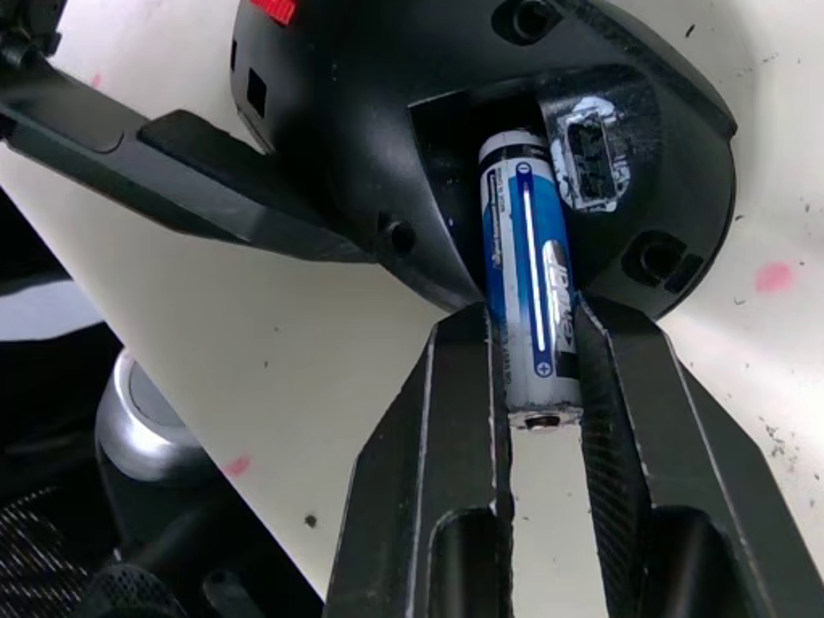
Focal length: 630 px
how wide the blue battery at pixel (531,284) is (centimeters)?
1.3 cm
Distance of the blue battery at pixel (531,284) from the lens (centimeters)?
9.4 cm
